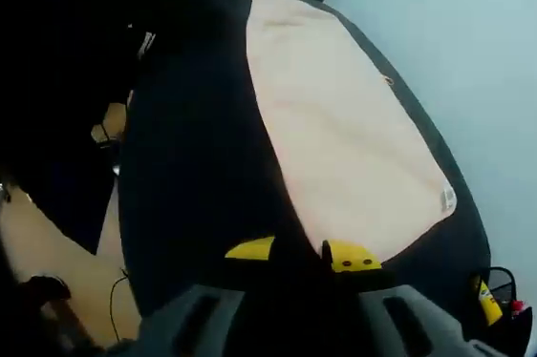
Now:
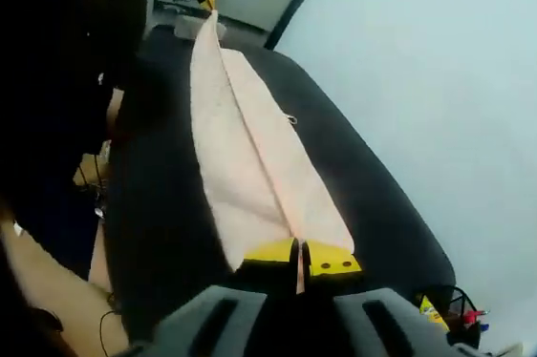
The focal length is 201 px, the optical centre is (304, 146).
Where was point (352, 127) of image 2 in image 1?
[409, 92]
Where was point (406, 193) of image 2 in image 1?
[459, 169]
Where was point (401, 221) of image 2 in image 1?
[460, 197]
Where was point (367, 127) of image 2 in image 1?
[425, 94]
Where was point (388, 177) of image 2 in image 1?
[445, 148]
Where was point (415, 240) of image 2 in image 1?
[469, 219]
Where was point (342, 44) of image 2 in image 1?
[399, 7]
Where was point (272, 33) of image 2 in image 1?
out of view
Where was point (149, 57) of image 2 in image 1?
out of view
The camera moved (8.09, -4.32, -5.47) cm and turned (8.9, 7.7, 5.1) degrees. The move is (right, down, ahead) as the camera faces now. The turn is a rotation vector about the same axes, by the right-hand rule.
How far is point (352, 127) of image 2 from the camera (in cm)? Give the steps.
Match in image 1: (409, 92)
Lens distortion: too large to triangulate
Depth ~ 70.4 cm
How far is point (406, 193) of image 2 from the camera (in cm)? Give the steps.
Match in image 1: (459, 169)
Lens distortion: too large to triangulate
Depth ~ 55.6 cm
